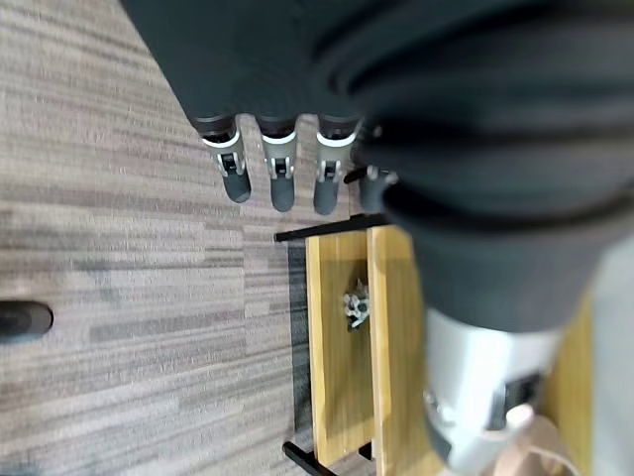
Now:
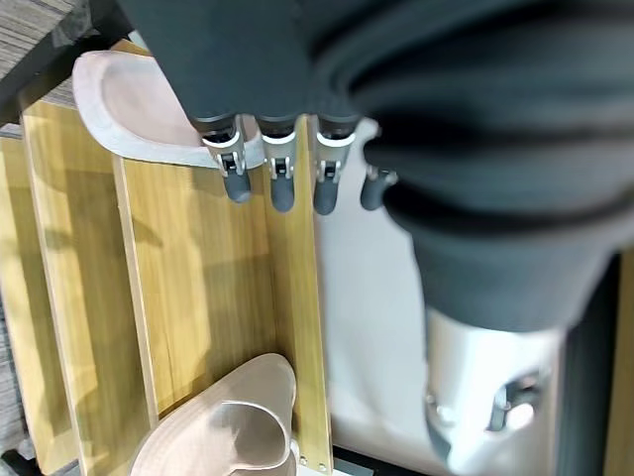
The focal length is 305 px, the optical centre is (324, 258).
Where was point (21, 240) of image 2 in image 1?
[324, 297]
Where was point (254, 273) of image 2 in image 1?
hidden
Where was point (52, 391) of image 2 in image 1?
[328, 401]
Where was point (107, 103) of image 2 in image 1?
hidden
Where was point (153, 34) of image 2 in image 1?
on the gripper
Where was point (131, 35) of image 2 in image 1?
hidden
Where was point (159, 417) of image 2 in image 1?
hidden
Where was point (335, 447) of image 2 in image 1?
out of view
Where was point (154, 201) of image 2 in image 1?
hidden
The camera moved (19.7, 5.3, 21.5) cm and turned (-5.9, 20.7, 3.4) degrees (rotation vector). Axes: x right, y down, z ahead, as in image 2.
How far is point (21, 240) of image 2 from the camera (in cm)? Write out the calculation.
Match in image 1: (324, 297)
Lens distortion: small
Without the rotation = (324, 297) rotated by (5.9, -20.7, -3.4) degrees = (211, 270)
Disparity in x = 211 − 21 = 190 px
Pixels from centre = 211 − 324 = -113 px
Depth = (focal length × move right − pixels from centre × move ahead) ÷ disparity = (305 × 19.7 − (-113) × 21.5) ÷ 190 = (6008.5 − (-2429.5)) ÷ 190 = 8438 ÷ 190 = 44.4 cm
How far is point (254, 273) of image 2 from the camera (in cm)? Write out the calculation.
Match in image 1: hidden, so can't triangulate
Depth by eye ≈ 39.8 cm
